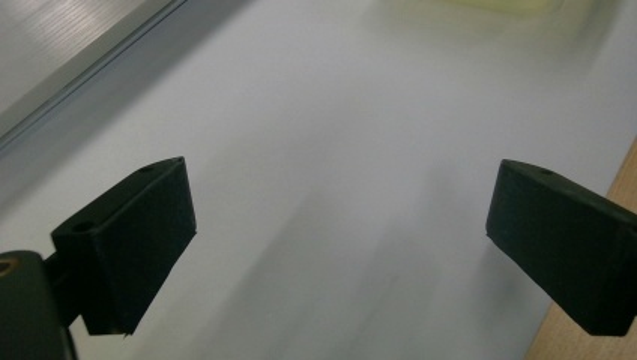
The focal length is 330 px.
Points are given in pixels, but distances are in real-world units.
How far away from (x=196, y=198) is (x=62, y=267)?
83 mm

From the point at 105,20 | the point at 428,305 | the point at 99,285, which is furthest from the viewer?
the point at 105,20

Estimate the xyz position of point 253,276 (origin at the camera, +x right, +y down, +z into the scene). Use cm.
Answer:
(-2.5, 3.7, 12.6)

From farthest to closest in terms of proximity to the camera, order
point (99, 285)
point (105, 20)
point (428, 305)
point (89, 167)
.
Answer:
1. point (105, 20)
2. point (89, 167)
3. point (428, 305)
4. point (99, 285)

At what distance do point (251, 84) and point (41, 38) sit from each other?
13.7 cm

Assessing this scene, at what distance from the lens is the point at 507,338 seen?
0.10m

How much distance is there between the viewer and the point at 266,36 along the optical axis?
18.9 centimetres

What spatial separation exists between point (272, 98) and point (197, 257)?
85mm

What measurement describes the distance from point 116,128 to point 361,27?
0.14 meters

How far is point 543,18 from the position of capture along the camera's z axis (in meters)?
0.17

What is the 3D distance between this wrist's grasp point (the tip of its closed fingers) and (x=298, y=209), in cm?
3.3

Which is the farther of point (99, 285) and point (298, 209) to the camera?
point (298, 209)

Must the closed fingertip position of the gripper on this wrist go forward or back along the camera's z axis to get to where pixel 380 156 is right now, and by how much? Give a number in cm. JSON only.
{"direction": "forward", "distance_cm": 3.1}

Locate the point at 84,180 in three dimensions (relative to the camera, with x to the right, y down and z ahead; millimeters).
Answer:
(-116, 0, 160)

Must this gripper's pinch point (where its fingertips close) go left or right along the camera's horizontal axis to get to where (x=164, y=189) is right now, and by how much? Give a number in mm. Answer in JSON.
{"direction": "left", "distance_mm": 50}

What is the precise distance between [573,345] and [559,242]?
0.05 metres

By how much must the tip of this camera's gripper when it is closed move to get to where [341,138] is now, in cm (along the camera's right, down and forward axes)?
(0.1, -2.1, 3.8)

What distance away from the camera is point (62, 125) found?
18.0 centimetres

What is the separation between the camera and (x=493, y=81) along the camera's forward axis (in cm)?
15.2

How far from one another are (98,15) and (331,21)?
0.464 ft

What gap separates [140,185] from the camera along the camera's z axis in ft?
0.26

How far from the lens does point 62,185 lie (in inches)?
6.32

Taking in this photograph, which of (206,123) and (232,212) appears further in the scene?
(206,123)

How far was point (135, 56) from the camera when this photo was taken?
0.20 m

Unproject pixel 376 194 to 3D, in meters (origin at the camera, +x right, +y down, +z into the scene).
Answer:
(0.024, 0.006, 0.135)

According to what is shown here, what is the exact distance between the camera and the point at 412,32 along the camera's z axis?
0.569 feet
